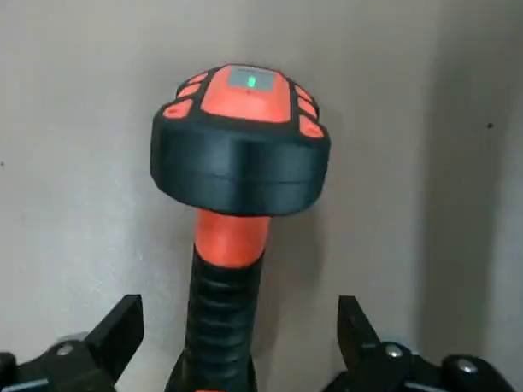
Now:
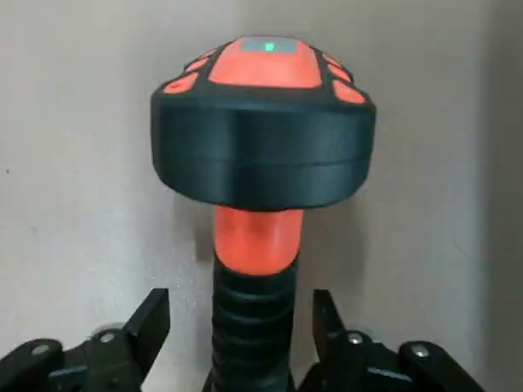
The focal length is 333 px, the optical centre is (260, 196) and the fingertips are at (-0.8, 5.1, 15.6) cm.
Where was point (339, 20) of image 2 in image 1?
[318, 49]
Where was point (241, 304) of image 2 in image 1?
[216, 291]
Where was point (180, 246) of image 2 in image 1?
[161, 242]
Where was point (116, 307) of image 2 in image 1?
[96, 295]
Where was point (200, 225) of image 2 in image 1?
[180, 224]
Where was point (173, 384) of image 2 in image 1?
[144, 369]
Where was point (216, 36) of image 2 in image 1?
[212, 57]
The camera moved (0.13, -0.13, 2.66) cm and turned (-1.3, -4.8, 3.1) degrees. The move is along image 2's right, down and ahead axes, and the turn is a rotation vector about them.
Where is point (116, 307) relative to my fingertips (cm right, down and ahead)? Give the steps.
In image 1: (96, 295)
Lens distortion: small
Without the rotation = (96, 295) rotated by (1.3, 4.8, -3.1) degrees = (135, 291)
Disparity in x = 135 - 116 = 19 px
Pixels from centre = 135 - 260 = -125 px
Depth = (focal length * move right - pixels from centre * move ahead) / disparity = (333 * 0.13 - (-125) * 2.66) / 19 = (43.29 - (-332.5)) / 19 = 375.79 / 19 = 19.8 cm
Right of the camera ~ -8.6 cm
Down from the camera ~ 6.7 cm
Offset = (right, down, depth) - fingertips = (-8.6, 6.7, 19.8) - (-0.8, 5.1, 15.6) = (-7.8, 1.6, 4.2) cm
If I closed now, would that point be between the fingertips? no
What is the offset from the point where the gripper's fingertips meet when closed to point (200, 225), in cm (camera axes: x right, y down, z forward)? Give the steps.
In image 1: (180, 224)
Lens distortion: small
Without the rotation = (180, 224) rotated by (1.3, 4.8, -3.1) degrees = (210, 219)
Disparity in x = 210 - 200 = 10 px
Pixels from centre = 210 - 260 = -50 px
Depth = (focal length * move right - pixels from centre * move ahead) / disparity = (333 * 0.13 - (-50) * 2.66) / 10 = (43.29 - (-133)) / 10 = 176.29 / 10 = 17.6 cm
Right of the camera = (x - centre x) * depth / focal length = (200 - 260) * 17.6 / 333 = -3.2 cm
Down from the camera = (y - centre y) * depth / focal length = (225 - 196) * 17.6 / 333 = 1.5 cm
Offset = (right, down, depth) - fingertips = (-3.2, 1.5, 17.6) - (-0.8, 5.1, 15.6) = (-2.4, -3.6, 2.0) cm
If I closed now, would that point be between the fingertips? no
